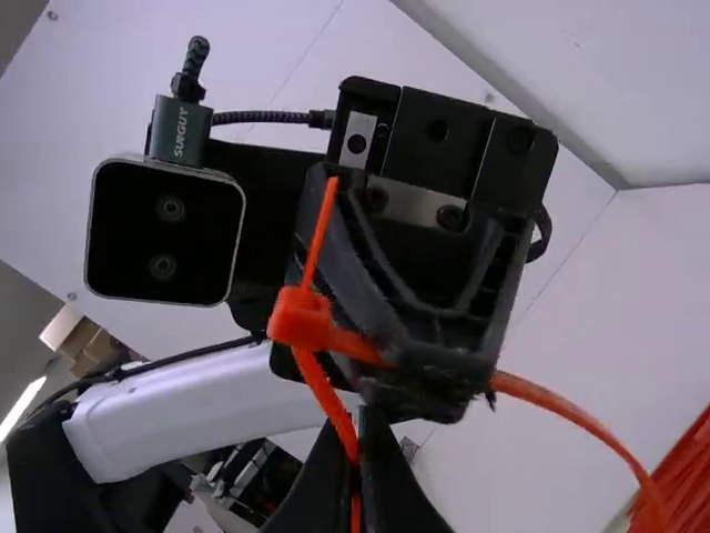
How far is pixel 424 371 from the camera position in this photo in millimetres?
61

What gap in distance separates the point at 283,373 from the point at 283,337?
83 mm

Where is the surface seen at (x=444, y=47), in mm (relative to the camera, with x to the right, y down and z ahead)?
(154, -394, 760)

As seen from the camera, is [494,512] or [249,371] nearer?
[249,371]

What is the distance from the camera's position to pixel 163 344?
2.579ft

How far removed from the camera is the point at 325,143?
0.765m

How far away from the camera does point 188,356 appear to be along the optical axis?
0.278m

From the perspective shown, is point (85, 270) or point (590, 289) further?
point (590, 289)

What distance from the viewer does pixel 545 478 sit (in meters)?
0.533

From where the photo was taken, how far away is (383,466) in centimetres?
6.6

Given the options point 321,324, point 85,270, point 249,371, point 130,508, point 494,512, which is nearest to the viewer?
point 321,324

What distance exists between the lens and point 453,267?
0.117 metres

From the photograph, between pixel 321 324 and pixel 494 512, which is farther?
pixel 494 512

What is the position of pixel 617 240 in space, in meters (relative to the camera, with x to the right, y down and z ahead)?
(0.434, -0.052, 0.718)

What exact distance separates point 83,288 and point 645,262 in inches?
36.18

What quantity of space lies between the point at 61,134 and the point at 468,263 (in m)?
0.852

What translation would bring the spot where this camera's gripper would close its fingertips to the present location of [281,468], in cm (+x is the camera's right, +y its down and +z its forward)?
(-31.9, 79.6, 173.9)

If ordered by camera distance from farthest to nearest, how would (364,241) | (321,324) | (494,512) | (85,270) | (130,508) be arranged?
(494,512)
(130,508)
(85,270)
(364,241)
(321,324)

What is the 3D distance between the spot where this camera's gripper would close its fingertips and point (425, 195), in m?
0.063

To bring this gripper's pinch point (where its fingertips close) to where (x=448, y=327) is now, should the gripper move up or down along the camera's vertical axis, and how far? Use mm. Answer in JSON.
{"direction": "up", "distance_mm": 26}

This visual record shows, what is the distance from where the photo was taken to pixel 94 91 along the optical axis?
73.2 centimetres

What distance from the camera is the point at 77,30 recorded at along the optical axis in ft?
2.362

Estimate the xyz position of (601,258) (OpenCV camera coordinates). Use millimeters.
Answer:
(410, -22, 723)

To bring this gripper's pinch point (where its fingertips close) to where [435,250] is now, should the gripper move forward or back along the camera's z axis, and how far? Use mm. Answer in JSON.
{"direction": "forward", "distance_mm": 21}

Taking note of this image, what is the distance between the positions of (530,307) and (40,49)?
966 millimetres

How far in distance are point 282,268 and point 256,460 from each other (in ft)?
6.078

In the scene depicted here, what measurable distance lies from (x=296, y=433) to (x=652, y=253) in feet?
2.191
